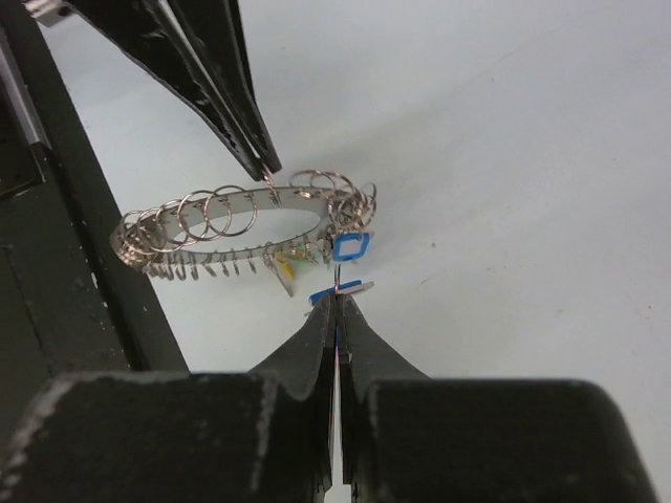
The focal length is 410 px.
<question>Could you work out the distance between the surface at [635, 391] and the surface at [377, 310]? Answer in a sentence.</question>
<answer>They're about 0.248 m apart.</answer>
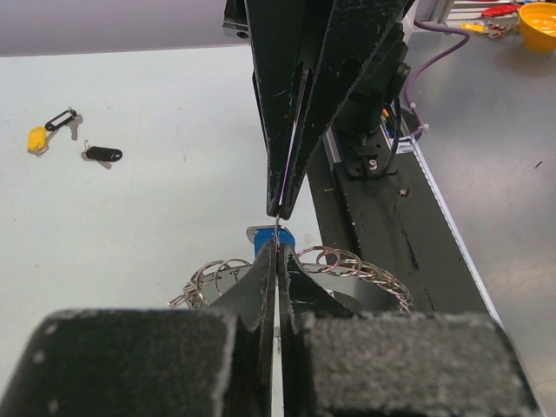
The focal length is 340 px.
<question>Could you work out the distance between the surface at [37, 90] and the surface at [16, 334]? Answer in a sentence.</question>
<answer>They're about 0.399 m apart.</answer>
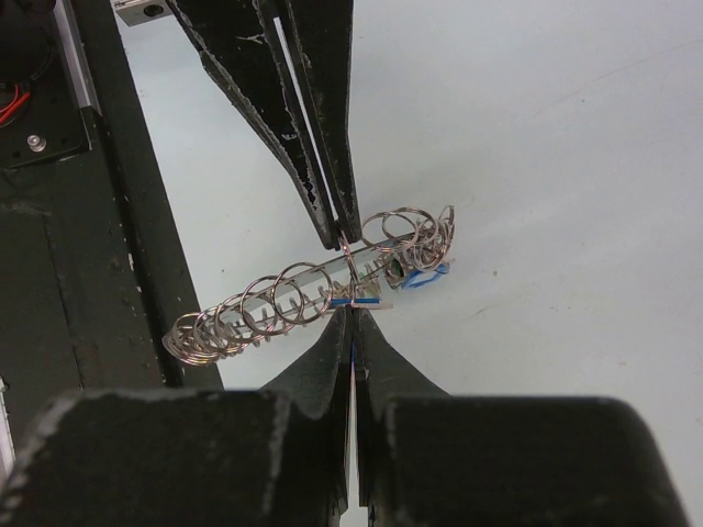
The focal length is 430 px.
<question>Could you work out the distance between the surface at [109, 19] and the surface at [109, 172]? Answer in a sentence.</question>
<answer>They're about 0.160 m apart.</answer>
